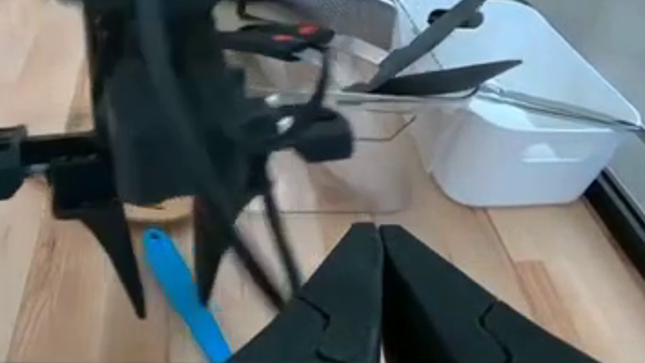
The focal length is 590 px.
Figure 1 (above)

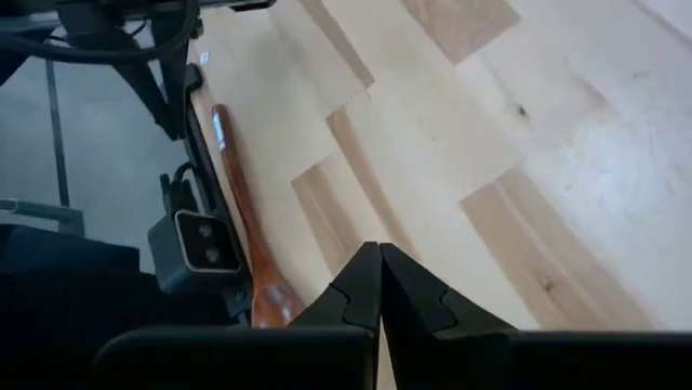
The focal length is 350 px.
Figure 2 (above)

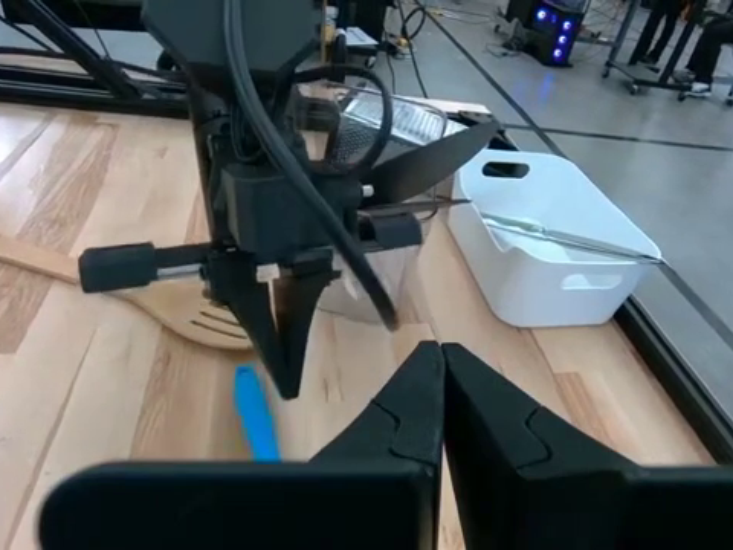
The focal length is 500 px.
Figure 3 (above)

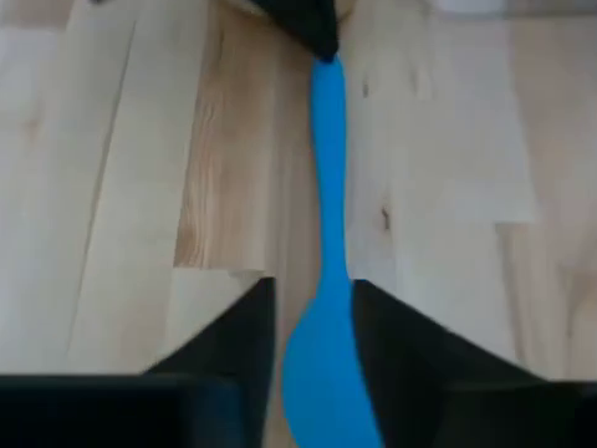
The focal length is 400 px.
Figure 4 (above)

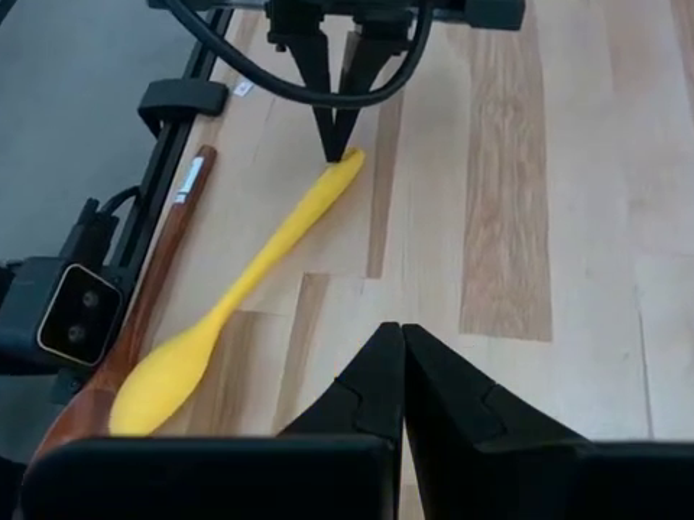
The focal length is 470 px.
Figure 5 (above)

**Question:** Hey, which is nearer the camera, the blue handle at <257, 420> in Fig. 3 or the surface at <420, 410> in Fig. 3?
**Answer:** The surface at <420, 410> in Fig. 3.

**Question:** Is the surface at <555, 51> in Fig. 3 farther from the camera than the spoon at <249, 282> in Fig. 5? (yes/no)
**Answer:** Yes.

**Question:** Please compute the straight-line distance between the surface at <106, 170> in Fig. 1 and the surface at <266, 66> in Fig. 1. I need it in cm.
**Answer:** 29.4 centimetres.

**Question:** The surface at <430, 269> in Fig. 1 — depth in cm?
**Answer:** 8.4 centimetres.

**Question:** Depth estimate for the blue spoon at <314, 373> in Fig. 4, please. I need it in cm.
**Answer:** 17.6 centimetres.

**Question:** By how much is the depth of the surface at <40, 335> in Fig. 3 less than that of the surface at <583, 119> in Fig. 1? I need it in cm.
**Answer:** 6.2 centimetres.

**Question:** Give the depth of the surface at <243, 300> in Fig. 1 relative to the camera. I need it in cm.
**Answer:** 35.0 centimetres.

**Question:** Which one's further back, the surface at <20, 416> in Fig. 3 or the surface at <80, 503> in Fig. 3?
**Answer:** The surface at <20, 416> in Fig. 3.

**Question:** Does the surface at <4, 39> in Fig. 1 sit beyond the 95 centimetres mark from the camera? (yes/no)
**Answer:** No.

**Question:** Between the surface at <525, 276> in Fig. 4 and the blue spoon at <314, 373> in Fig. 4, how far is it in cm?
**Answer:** 10.8 centimetres.

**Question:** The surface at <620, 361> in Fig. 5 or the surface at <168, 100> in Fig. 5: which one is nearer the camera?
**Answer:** The surface at <620, 361> in Fig. 5.

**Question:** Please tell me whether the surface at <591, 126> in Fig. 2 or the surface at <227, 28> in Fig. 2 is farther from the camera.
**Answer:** The surface at <227, 28> in Fig. 2.

